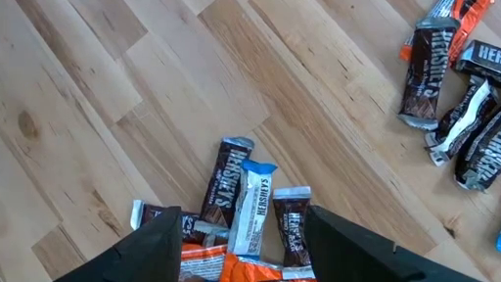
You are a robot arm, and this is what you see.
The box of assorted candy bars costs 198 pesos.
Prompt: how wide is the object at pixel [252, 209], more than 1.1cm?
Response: yep

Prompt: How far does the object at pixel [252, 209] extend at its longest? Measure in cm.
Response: ~8.0cm

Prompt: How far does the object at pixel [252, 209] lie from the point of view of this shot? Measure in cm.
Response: ~26.4cm

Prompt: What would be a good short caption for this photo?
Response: Wrapped candy bars on a wooden surface

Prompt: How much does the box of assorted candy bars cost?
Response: The box of assorted candy bars costs 198 pesos.

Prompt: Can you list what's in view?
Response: There are candy bars in brown, orange, and white-and-blue wrappers, dark gripper fingers, and a wooden surface.

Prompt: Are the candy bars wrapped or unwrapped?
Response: The candy bars are in their wrappers.

